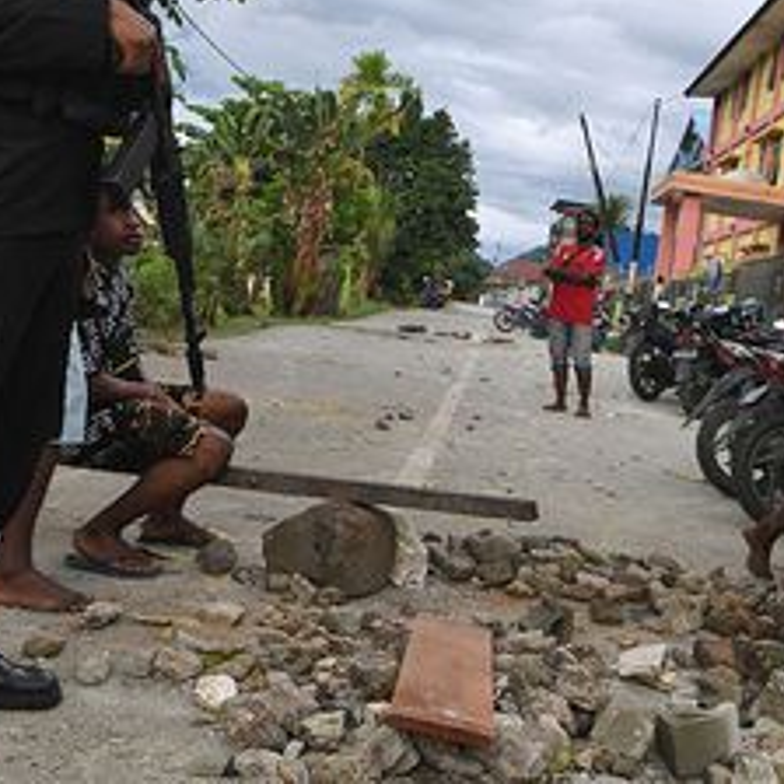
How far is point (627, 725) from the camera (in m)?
2.945
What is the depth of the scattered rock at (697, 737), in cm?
290.8
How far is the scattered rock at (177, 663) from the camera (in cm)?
308.5
